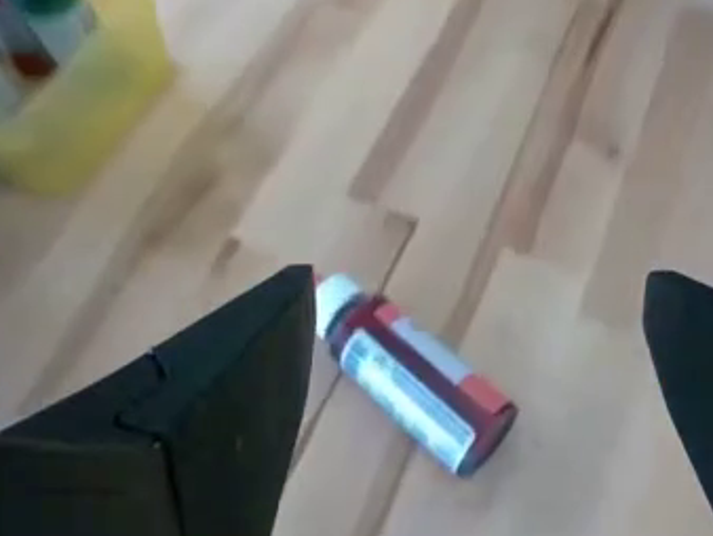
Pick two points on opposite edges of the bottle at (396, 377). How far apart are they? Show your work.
Real size ~ 3.5 cm
Opposite edges: (374, 402), (434, 337)
Size in the image = sqrt((434 - 374)**2 + (402 - 337)**2) = 88 px
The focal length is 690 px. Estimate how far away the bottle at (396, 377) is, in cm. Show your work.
Distance from the camera = focal length * real size / size in the image = 690 * 3.5 / 88 = 27.4 cm
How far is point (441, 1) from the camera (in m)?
0.442
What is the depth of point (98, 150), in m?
0.383
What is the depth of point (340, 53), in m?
0.420
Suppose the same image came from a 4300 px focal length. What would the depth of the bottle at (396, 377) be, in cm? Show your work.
Distance from the camera = focal length * real size / size in the image = 4300 * 3.5 / 88 = 171.0 cm
